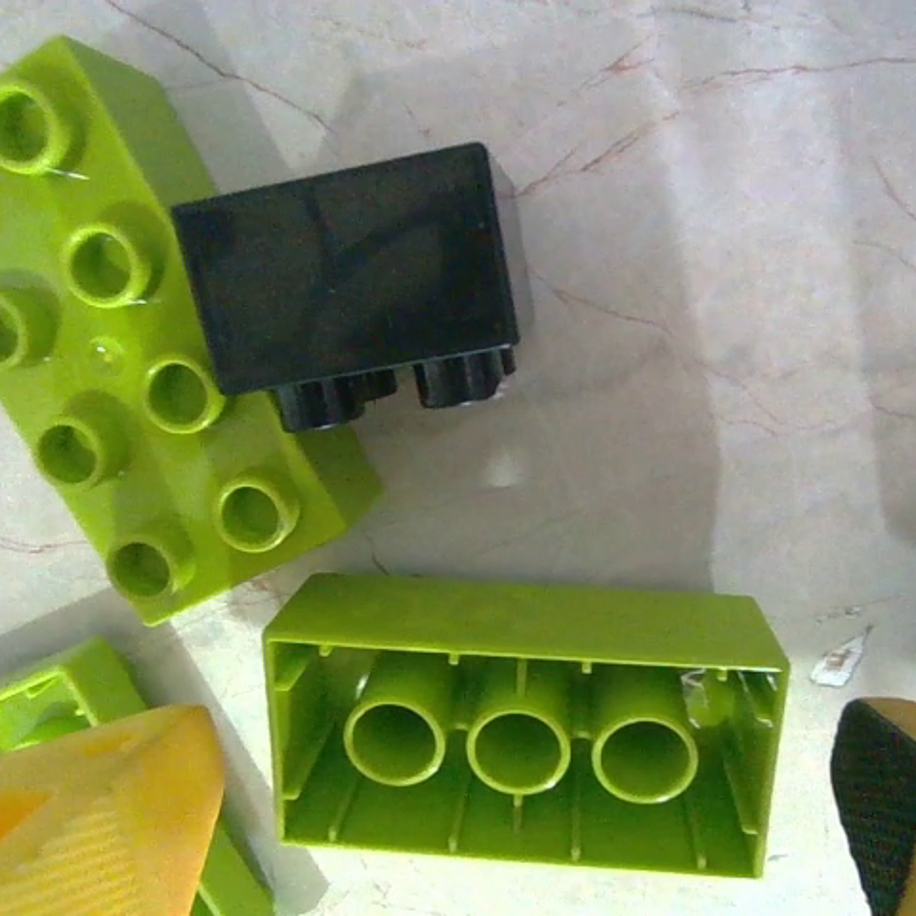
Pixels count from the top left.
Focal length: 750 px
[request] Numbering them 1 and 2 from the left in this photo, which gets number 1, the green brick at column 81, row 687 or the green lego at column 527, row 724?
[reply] the green brick
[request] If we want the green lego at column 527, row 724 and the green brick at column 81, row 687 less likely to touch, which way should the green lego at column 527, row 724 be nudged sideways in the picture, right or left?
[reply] right
